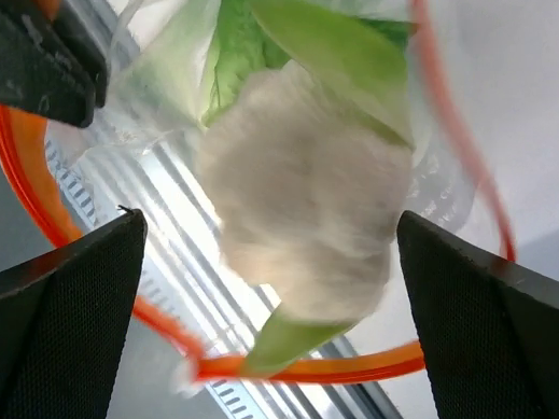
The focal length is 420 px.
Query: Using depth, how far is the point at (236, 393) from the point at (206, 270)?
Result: Around 13.4 cm, point to point.
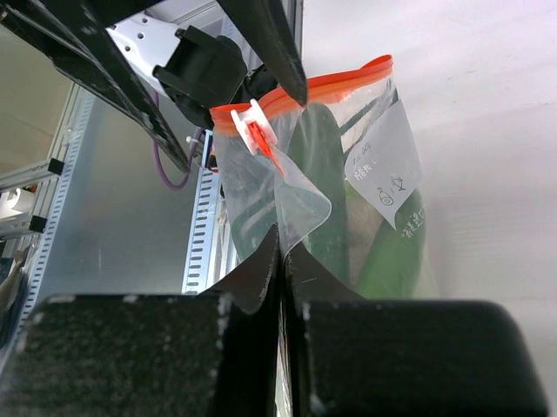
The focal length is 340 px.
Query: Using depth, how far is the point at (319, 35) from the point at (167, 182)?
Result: Around 31.0 cm, point to point.
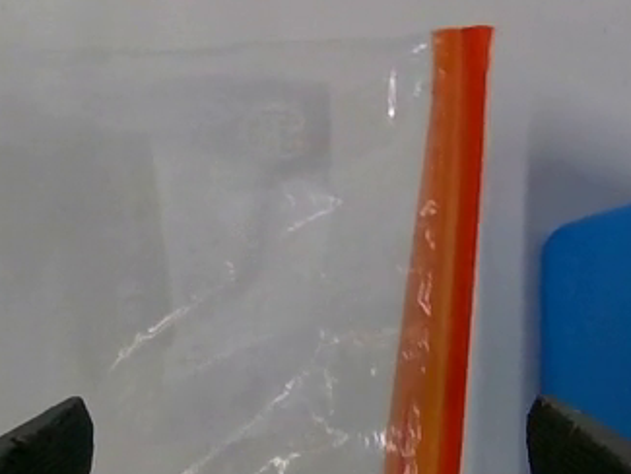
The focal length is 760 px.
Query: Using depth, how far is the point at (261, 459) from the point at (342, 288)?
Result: Around 10.8 cm, point to point.
